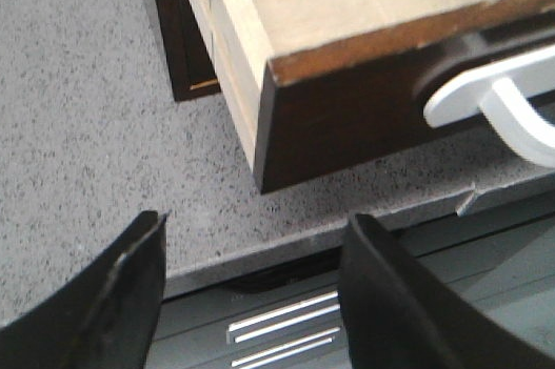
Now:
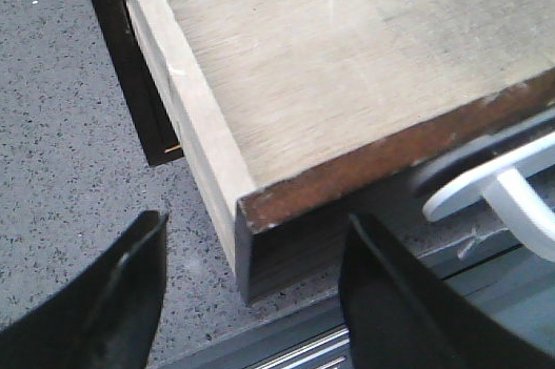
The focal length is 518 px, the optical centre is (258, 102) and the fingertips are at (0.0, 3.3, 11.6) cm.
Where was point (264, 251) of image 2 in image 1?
[284, 119]
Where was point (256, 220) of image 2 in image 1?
[281, 75]
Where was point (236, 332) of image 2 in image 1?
[243, 252]
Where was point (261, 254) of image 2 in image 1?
[281, 121]
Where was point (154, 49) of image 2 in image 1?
out of view
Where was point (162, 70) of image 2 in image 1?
out of view
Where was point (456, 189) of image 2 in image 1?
[455, 88]
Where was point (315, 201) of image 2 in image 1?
[332, 66]
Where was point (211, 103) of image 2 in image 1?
[246, 0]
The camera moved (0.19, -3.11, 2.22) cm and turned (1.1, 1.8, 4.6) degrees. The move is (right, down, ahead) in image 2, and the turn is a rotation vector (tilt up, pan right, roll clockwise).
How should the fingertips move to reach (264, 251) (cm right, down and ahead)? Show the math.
In image 1: (284, 119)
Lens distortion: small
With the camera's turn undone = (284, 119) rotated by (-1.1, -1.8, -4.6) degrees = (269, 127)
Parallax in y = 127 - 251 = -124 px
Pixels from centre = 127 - 102 = 25 px
Depth = (focal length * move down - pixels from centre * move ahead) / parallax = (518 * (-3.11) - 25 * 2.22) / (-124) = (-1610.98 - 55.5) / (-124) = -1666.48 / (-124) = 13.4 cm
Right of the camera = (x - centre x) * depth / focal length = (264 - 258) * 13.4 / 518 = 0.2 cm
Down from the camera = (y - centre y) * depth / focal length = (251 - 102) * 13.4 / 518 = 3.9 cm
From the fingertips = (right, down, depth) - fingertips = (0.2, 3.9, 13.4) - (0.0, 3.3, 11.6) = (0.2, 0.6, 1.8) cm
Between the fingers? no
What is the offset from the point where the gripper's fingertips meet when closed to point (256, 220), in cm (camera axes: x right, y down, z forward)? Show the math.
In image 1: (281, 75)
Lens distortion: small
With the camera's turn undone = (281, 75) rotated by (-1.1, -1.8, -4.6) degrees = (263, 84)
Parallax in y = 84 - 220 = -136 px
Pixels from centre = 84 - 102 = -18 px
Depth = (focal length * move down - pixels from centre * move ahead) / parallax = (518 * (-3.11) - (-18) * 2.22) / (-136) = (-1610.98 - (-39.96)) / (-136) = -1571.02 / (-136) = 11.6 cm
Right of the camera = (x - centre x) * depth / focal length = (256 - 258) * 11.6 / 518 = 0.0 cm
Down from the camera = (y - centre y) * depth / focal length = (220 - 102) * 11.6 / 518 = 2.6 cm
From the fingertips = (right, down, depth) - fingertips = (0.0, 2.6, 11.6) - (0.0, 3.3, 11.6) = (0.0, -0.7, 0.0) cm
Between the fingers? yes
